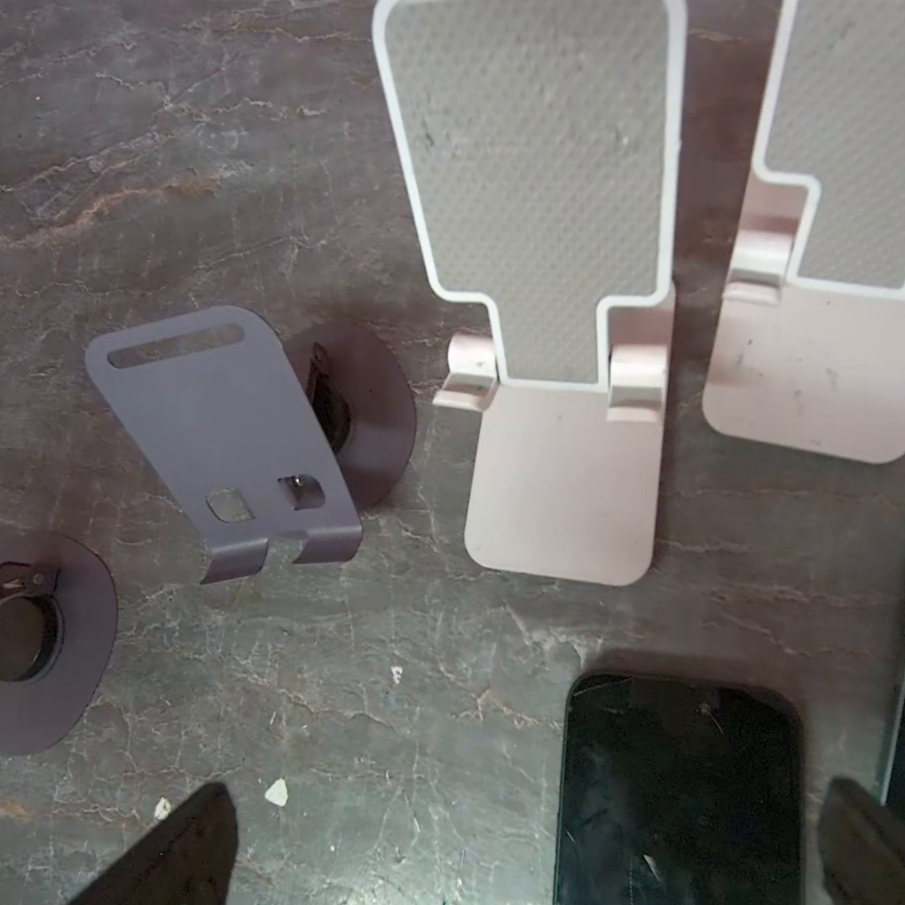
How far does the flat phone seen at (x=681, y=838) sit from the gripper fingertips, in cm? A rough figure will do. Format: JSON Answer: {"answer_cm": 11}
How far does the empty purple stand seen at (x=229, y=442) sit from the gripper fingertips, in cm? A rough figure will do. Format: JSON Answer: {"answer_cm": 14}
